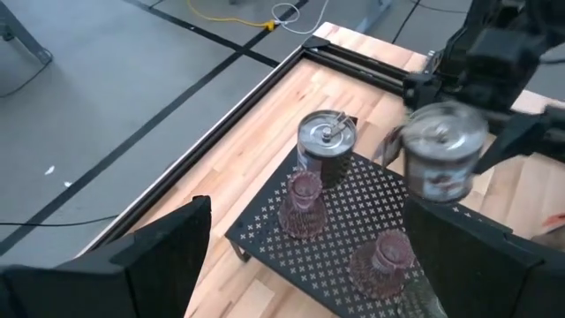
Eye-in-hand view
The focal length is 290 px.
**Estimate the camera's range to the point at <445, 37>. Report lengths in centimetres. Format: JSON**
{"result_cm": 229.6}

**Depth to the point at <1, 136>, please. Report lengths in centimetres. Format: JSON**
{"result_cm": 182.0}

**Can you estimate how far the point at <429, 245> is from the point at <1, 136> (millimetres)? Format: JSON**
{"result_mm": 2552}

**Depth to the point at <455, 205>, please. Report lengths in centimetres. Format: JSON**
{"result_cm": 39.9}

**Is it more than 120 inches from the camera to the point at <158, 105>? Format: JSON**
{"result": false}

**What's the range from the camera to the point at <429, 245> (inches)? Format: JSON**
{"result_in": 3.6}

